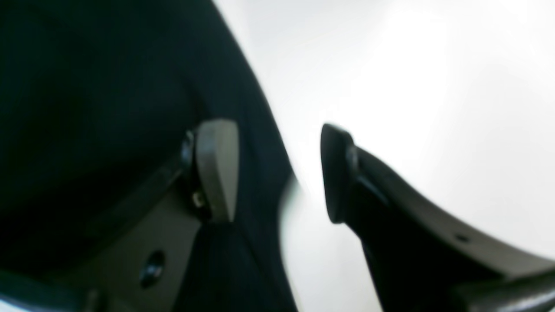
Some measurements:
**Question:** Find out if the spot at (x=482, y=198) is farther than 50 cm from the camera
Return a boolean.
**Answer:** False

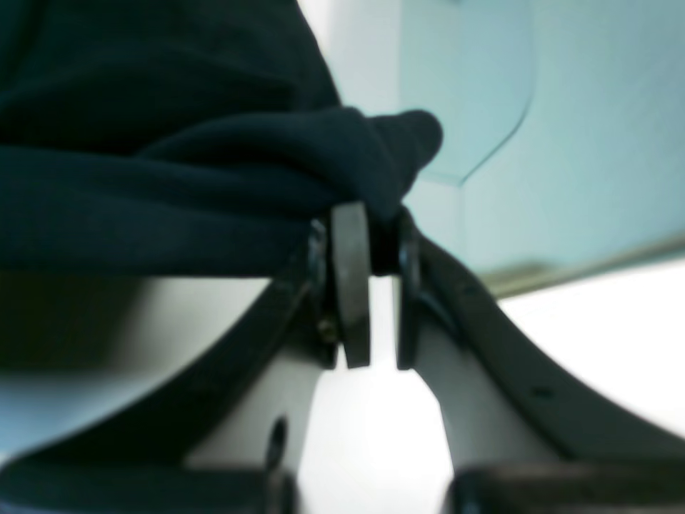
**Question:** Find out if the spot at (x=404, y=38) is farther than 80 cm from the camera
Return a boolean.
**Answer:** False

